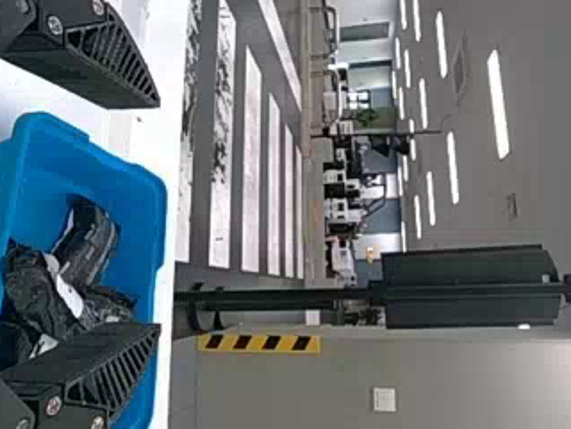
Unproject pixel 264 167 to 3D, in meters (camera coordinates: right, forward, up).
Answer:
(-0.228, 4.414, 0.538)

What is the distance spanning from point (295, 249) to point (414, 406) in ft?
13.064

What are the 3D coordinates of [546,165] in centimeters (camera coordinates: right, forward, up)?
(234.6, 336.1, 44.1)

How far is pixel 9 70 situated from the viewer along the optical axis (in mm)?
403

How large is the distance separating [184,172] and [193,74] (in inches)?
28.12

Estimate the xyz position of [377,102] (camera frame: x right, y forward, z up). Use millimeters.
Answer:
(1925, 8009, 2334)

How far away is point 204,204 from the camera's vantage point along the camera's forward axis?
8.984ft

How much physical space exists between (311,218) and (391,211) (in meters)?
2.443

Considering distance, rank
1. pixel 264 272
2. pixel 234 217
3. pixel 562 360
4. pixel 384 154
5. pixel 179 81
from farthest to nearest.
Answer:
pixel 384 154 > pixel 264 272 > pixel 234 217 > pixel 562 360 > pixel 179 81

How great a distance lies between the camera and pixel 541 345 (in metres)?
2.103

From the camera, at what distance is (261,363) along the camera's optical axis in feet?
7.900

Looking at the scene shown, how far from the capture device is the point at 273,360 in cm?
239.6

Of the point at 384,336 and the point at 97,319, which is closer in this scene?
the point at 97,319

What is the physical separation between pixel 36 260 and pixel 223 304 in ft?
7.478

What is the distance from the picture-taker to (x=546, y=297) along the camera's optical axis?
1523 millimetres

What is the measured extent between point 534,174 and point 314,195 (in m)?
4.490

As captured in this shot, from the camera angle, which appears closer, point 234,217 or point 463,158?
point 234,217

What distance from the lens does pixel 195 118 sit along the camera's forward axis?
2.634 meters

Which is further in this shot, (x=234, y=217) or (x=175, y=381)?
(x=234, y=217)

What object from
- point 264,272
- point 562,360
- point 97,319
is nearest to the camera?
point 97,319

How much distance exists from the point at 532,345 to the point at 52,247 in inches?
96.44

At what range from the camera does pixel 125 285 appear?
0.514 metres

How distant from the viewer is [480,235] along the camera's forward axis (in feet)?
17.182
